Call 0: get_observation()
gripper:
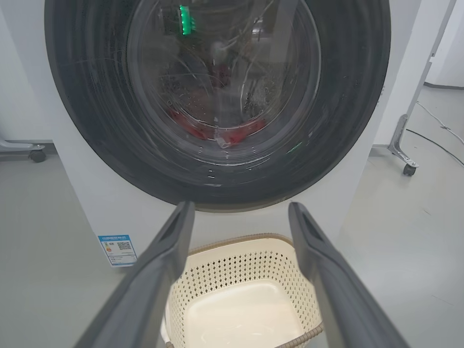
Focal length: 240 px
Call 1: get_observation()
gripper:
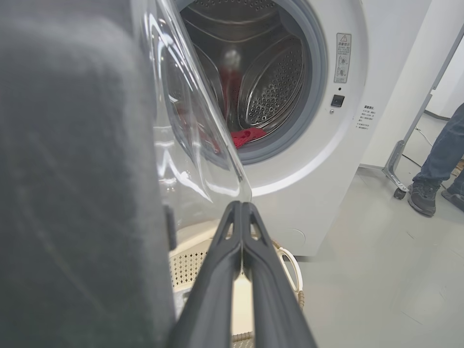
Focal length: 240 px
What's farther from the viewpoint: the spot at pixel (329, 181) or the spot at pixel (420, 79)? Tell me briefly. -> Farther: the spot at pixel (420, 79)
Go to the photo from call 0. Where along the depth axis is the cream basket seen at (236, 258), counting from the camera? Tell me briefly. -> Maybe 0.504 meters.
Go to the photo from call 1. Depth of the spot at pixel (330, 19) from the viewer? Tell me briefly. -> Estimated at 0.361 meters.
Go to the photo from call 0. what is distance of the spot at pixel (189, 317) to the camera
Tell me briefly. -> It's roughly 0.461 meters from the lens.
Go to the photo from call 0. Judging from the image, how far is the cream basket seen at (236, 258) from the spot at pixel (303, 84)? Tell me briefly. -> Looks like 0.366 meters.
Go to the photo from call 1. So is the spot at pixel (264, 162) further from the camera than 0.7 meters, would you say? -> nope
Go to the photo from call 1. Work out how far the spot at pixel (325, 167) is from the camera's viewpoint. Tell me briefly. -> I'd estimate 0.488 meters.
